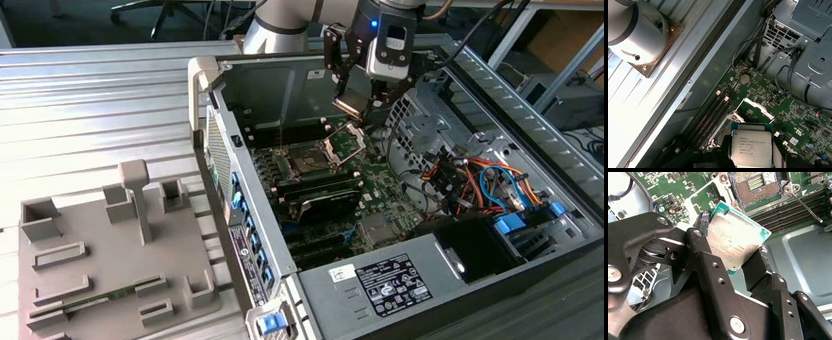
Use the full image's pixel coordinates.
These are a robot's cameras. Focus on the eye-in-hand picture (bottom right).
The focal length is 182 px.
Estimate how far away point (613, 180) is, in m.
0.243
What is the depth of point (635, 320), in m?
0.061
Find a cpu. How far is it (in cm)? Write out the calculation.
Position in the image: (733, 236)
Opposite edges: (710, 216), (751, 254)
Apparent size = √((751 - 710)² + (254 - 216)²) = 56 px
True size ≈ 4.6 cm
Depth = focal length × true size / apparent size = 182 × 4.6 / 56 = 14.9 cm
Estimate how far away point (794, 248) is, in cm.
25.9
